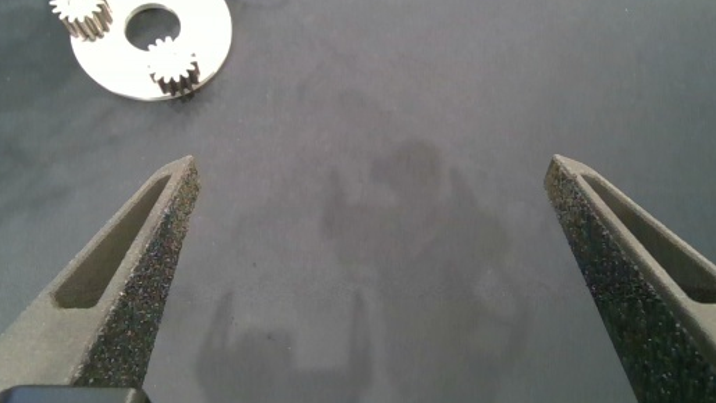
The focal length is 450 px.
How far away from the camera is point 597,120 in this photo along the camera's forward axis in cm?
45.6

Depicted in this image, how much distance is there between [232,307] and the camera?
353 mm

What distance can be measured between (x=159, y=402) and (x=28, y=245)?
0.523 feet

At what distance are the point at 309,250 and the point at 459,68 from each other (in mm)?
230

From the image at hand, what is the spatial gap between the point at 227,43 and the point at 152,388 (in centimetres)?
29.3

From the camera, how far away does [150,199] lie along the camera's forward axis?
103mm

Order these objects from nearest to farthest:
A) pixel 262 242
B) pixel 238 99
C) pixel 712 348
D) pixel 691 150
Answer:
1. pixel 712 348
2. pixel 262 242
3. pixel 238 99
4. pixel 691 150

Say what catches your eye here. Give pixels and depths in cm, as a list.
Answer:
- disc [213, 36]: 39.7 cm

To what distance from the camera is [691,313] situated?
3.07 inches

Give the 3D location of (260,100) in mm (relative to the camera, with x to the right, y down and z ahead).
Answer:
(-88, -91, 399)

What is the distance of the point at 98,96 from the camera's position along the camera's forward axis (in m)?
0.374

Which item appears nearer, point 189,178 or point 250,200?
point 189,178

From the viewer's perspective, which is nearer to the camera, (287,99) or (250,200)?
(250,200)

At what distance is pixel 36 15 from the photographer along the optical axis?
38.2 cm

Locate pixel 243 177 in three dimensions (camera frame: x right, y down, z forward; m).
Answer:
(-0.098, -0.021, 0.379)

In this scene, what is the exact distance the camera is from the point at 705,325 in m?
0.075

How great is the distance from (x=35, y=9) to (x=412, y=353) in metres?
0.447

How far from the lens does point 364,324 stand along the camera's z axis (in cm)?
36.8
